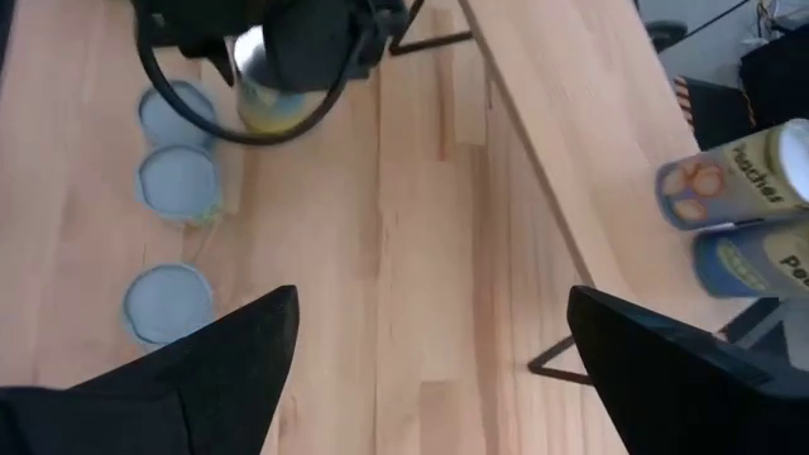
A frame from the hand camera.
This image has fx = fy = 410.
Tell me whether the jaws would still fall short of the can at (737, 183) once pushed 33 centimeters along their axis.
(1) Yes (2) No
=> 2
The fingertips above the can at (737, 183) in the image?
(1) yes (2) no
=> 2
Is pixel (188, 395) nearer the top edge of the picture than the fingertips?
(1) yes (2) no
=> 2
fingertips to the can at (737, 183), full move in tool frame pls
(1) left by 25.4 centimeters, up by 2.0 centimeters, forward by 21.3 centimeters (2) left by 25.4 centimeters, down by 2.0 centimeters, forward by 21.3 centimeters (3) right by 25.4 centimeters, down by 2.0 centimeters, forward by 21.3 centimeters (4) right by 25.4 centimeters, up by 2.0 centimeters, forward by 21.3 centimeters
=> 3
